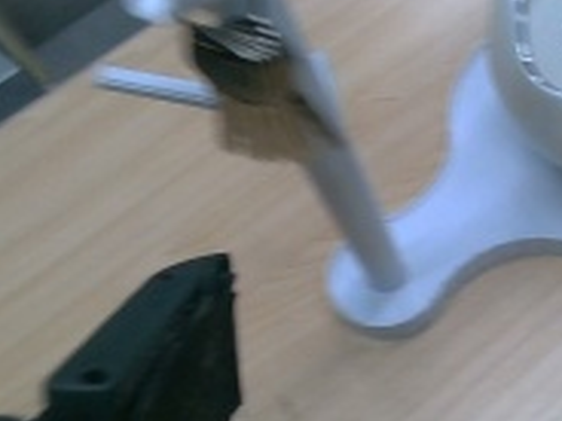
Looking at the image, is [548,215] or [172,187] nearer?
[548,215]

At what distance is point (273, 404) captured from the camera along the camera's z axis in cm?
31.3

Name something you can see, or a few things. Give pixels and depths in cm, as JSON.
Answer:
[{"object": "light grey post", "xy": [337, 169], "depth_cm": 23.5}]

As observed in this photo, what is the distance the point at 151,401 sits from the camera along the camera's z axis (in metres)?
0.073

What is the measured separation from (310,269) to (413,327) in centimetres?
6.8

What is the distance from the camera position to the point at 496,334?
0.290 metres

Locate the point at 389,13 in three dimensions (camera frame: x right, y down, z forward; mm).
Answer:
(70, -125, 425)

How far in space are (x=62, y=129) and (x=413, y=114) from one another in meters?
0.237

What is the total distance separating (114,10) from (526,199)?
1.405m

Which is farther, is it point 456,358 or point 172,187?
point 172,187

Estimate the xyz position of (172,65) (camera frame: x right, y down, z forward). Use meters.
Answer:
(-0.069, -0.096, 0.468)

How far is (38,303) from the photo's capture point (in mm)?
397

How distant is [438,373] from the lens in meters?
0.290

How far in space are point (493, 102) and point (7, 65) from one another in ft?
4.219

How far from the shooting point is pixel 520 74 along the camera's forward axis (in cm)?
25.2

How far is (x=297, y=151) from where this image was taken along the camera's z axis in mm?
213

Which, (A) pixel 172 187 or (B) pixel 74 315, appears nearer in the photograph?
(B) pixel 74 315

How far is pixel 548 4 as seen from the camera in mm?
280
